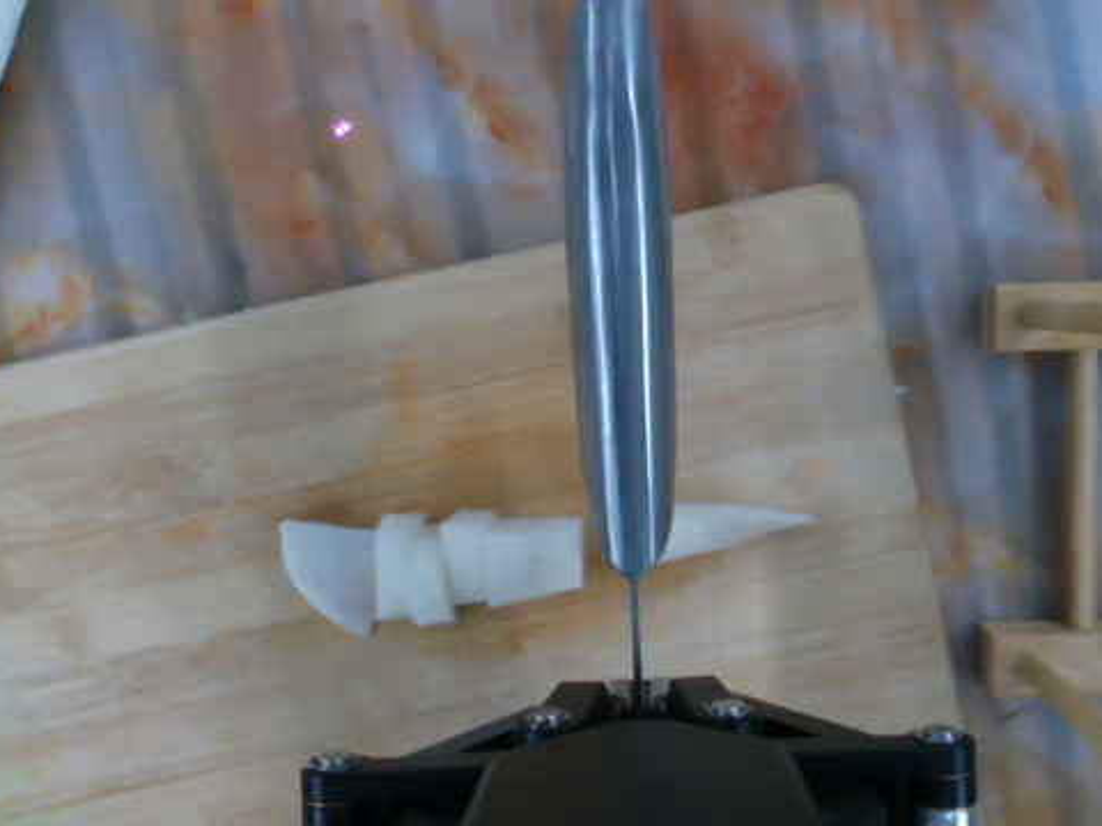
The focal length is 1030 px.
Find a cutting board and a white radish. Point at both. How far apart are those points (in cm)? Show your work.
Cutting board: at (136, 680), depth ≈ 33.9 cm
White radish: at (324, 549), depth ≈ 32.7 cm
Offset in the image plane ≈ 7.9 cm
Depth offset = 33.9 - 32.7 = 1.2 cm
Straight-line distance = sqrt(offset in the image plane^2 + depth offset^2) = sqrt(7.9^2 + 1.2^2) = 8.0 cm
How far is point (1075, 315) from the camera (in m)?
0.30
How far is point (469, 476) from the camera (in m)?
0.33
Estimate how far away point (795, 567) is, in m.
0.34
